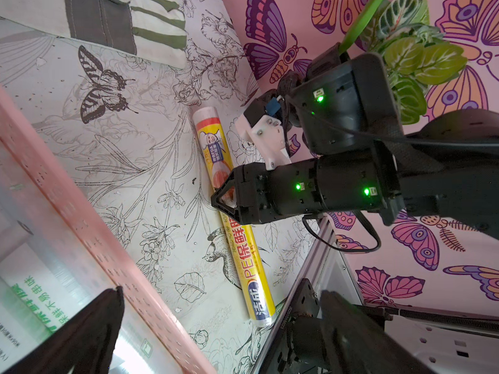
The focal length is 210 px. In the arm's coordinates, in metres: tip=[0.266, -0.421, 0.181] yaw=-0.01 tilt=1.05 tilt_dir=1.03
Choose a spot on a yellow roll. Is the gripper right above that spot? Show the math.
Yellow roll: at (248, 252)
Where the gripper would land: (146, 290)
Offset right in the picture ≈ 0.162 m
Offset up in the picture ≈ 0.037 m
Picture right, in the arm's axes = (cos(yaw), sin(yaw)) = (cos(-0.01), sin(-0.01)) = (1.000, -0.010)
Picture up, in the arm's axes = (-sin(yaw), cos(yaw)) = (0.010, 1.000)
Move = offset right × picture right + offset up × picture up = 0.162 × (1.000, -0.010) + 0.037 × (0.010, 1.000) = (0.162, 0.035) m
Target = tip + move = (0.266, -0.421) + (0.162, 0.035) = (0.428, -0.386) m
Length of the move = √(0.162² + 0.035²) = 0.166 m
Lined up (within 0.02 m)? 0.166 ≥ 0.02, so no
